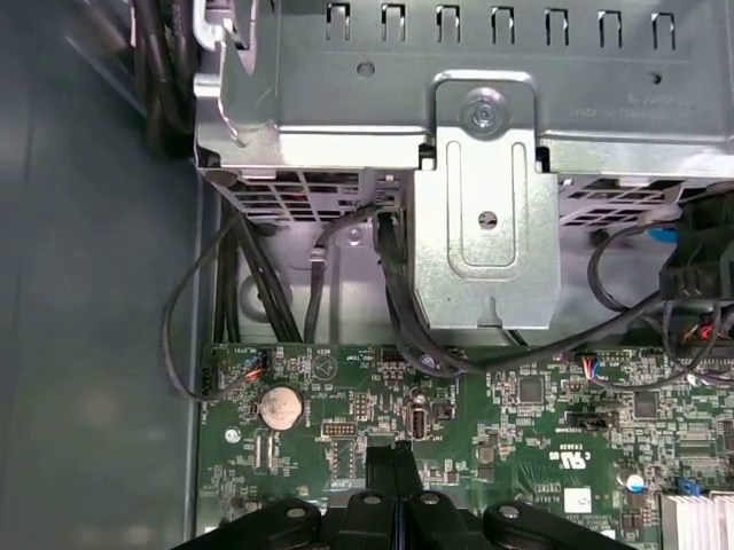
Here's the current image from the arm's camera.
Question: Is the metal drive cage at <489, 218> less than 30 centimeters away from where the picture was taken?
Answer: yes

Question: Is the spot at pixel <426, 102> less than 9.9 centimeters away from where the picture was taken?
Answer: no

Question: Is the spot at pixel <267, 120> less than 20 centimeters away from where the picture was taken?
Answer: yes

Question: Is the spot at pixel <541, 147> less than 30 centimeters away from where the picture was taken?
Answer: yes

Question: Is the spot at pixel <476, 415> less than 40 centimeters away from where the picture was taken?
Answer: yes

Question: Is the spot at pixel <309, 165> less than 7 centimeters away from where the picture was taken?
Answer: no

